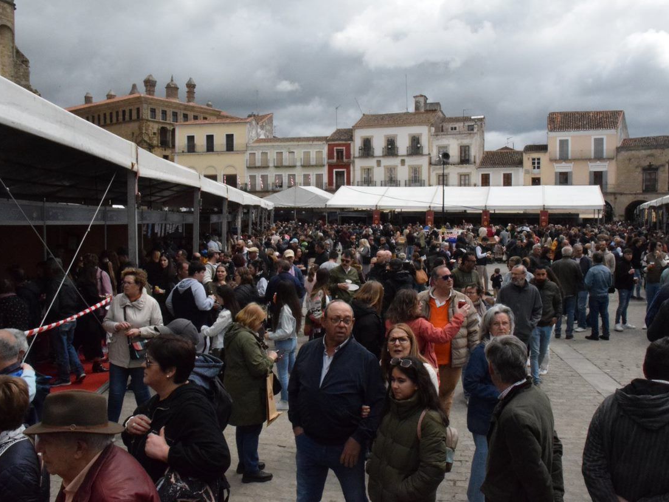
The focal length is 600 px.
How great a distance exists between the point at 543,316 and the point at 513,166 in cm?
4589

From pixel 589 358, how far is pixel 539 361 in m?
1.43

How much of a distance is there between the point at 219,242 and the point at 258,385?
12.7 metres

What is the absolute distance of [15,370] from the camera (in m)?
3.15

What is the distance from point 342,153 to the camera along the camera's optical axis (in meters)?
54.9

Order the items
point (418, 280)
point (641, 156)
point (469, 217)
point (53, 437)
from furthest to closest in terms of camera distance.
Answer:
point (641, 156)
point (469, 217)
point (418, 280)
point (53, 437)

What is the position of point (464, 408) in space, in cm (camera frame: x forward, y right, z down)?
(616, 133, 162)

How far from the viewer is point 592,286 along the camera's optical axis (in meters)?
9.24

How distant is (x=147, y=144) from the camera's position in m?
59.4

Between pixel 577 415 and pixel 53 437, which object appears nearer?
pixel 53 437

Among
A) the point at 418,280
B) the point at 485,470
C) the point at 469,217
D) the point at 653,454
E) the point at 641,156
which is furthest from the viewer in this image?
the point at 641,156

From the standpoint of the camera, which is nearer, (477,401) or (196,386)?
(196,386)

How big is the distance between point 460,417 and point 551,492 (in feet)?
11.1

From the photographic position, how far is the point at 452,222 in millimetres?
40439

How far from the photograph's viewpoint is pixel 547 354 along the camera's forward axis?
7462 mm

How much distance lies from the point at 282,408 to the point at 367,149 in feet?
161

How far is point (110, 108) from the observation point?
209 ft

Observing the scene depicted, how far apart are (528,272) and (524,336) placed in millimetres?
1719

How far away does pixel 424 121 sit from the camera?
5216 centimetres

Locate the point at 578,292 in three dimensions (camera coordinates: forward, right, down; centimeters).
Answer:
(973, 397, 68)

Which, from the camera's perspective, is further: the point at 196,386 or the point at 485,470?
the point at 485,470

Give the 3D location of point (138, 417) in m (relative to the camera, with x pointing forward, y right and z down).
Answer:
(2.42, -0.78, 0.66)

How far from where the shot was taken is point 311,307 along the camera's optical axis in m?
6.57
